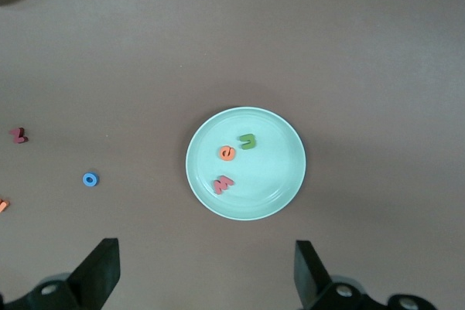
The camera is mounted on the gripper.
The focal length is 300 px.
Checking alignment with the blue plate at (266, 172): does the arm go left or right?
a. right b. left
a
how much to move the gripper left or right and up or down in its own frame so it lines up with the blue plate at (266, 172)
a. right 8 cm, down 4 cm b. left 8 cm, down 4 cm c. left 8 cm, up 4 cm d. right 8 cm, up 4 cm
a
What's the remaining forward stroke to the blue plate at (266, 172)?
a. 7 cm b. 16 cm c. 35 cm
c
